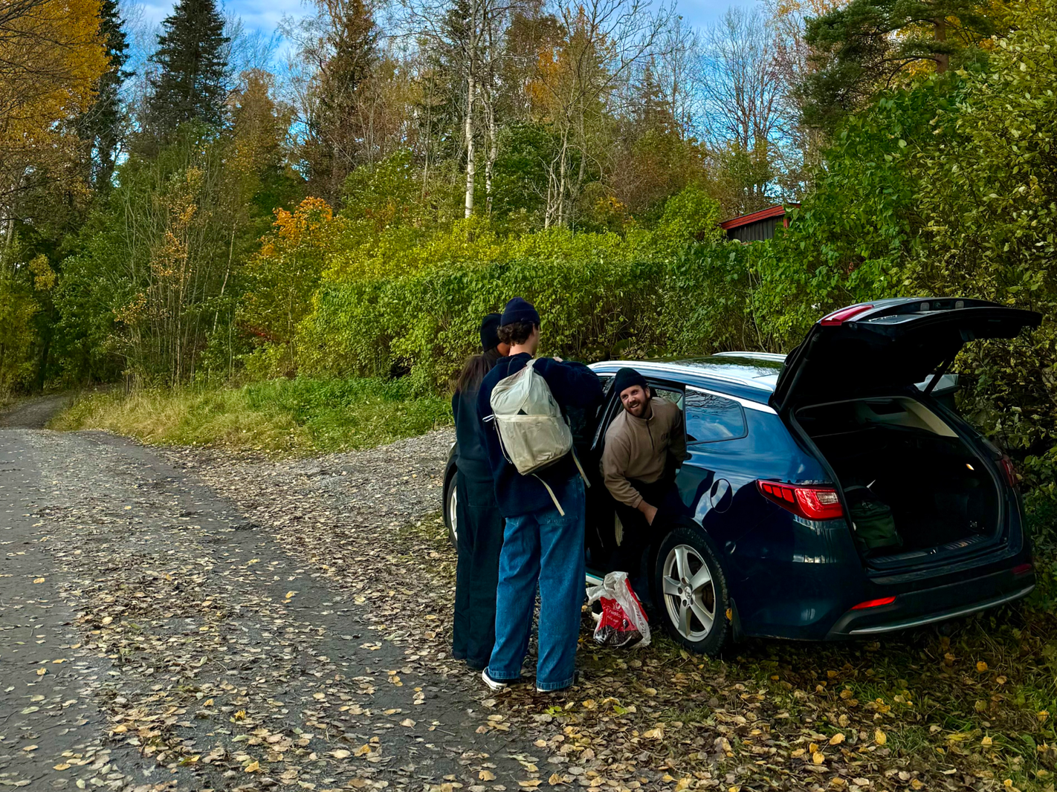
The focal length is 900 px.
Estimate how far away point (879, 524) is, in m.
4.949
